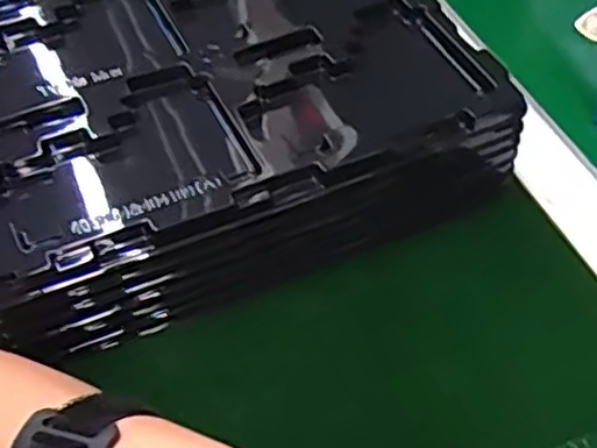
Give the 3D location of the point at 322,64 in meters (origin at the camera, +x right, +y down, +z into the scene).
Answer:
(0.013, -0.083, 0.412)

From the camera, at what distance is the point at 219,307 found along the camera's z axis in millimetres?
377

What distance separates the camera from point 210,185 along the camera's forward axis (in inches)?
13.69

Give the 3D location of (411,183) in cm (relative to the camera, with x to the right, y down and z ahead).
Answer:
(5.6, -2.0, 38.3)

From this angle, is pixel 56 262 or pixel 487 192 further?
pixel 487 192

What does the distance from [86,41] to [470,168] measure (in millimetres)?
223

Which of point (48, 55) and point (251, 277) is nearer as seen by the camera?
point (251, 277)

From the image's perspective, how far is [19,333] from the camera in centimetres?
33.4

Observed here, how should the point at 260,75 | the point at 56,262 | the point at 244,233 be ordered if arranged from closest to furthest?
1. the point at 56,262
2. the point at 244,233
3. the point at 260,75

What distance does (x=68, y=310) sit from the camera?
1.111ft

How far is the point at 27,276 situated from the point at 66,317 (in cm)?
3.0

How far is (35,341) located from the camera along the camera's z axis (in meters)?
0.342

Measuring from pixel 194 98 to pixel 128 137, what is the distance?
46 mm

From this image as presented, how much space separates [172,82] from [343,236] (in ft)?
0.390

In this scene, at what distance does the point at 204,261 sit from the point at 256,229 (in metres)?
0.028

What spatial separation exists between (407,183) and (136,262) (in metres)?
0.136

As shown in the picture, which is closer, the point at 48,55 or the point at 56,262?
the point at 56,262

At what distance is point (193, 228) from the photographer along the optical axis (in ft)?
1.112

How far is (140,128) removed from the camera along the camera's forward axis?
0.395 m

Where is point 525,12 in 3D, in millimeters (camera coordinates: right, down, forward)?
(304, -281, 1047)

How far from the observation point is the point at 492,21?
1.078m

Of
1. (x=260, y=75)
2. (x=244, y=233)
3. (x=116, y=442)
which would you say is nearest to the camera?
(x=116, y=442)

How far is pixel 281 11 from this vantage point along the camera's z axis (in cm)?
47.6
